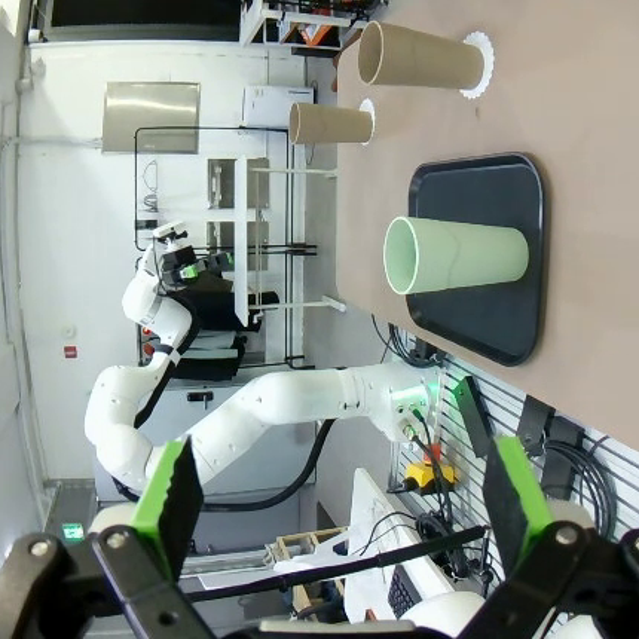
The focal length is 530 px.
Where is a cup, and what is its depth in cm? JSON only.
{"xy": [430, 256], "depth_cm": 55.2}
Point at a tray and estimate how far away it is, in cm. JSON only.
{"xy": [492, 320], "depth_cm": 68.1}
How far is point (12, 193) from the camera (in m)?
3.835
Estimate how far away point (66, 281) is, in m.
4.201
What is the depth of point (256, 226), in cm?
433.2
